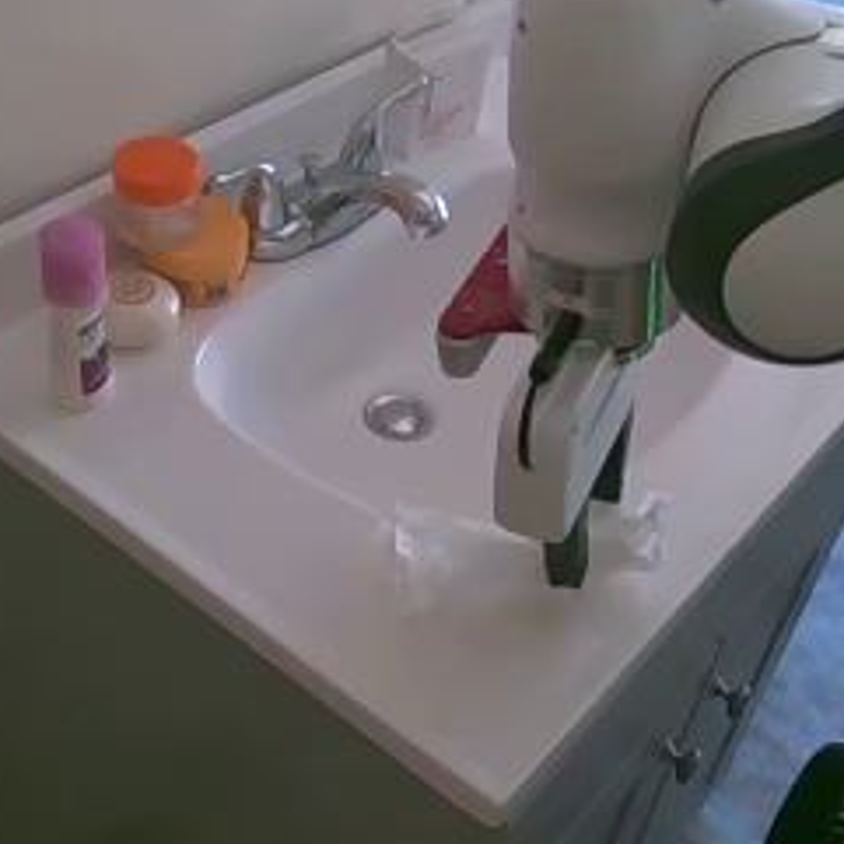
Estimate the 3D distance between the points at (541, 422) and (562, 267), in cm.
7.0
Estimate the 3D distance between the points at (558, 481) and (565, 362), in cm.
5.5
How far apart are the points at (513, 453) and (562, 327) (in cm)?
6.2
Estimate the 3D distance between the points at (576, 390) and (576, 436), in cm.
2.1
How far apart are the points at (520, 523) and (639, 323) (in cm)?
10.9
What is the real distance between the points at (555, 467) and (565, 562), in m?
0.134
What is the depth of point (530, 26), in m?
0.563
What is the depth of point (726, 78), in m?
0.573
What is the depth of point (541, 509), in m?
0.637
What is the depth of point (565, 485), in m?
0.629
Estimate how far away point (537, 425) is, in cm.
61.2
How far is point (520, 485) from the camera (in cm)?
63.3
